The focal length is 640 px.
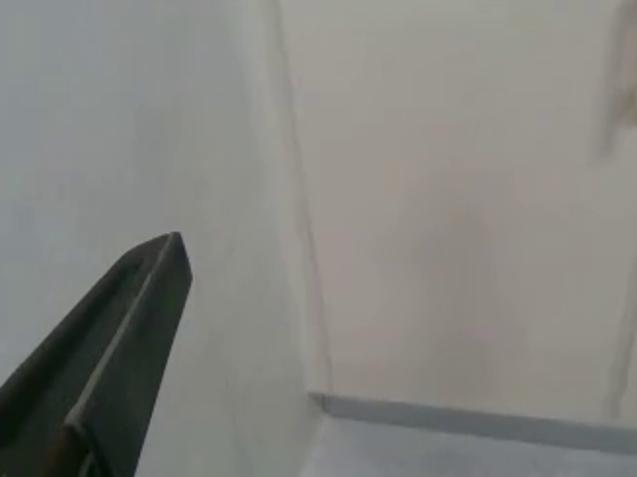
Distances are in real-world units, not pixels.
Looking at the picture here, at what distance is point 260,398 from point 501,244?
0.330 meters

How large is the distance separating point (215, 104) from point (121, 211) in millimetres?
152

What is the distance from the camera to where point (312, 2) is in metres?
0.604

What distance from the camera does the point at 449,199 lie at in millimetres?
665

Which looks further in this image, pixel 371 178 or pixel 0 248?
pixel 371 178

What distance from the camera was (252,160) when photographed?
673 millimetres

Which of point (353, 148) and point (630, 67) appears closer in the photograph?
point (630, 67)

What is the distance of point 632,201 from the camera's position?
60.8 centimetres

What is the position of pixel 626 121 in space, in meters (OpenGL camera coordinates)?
(0.285, 0.109, -0.570)

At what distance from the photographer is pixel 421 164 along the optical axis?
655mm

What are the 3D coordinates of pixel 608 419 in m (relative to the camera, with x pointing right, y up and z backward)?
(0.370, -0.231, -0.765)

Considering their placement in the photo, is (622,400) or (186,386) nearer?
(186,386)

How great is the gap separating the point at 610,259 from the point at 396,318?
25.9 cm

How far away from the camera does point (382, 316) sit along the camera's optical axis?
0.776 metres

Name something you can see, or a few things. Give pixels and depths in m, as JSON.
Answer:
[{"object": "double cabinet doors", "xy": [540, 174], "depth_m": 0.621}]

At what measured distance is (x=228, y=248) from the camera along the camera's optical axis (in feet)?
2.138

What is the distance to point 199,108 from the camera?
1.922ft

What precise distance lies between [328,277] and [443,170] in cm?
20.1
